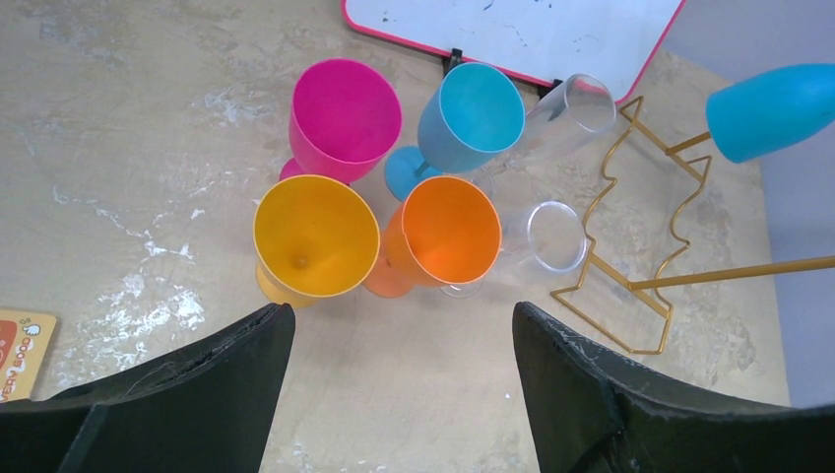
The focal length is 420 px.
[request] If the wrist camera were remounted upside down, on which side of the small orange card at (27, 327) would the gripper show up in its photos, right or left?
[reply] Left.
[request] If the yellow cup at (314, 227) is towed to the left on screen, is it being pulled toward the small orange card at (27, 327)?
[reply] Yes.
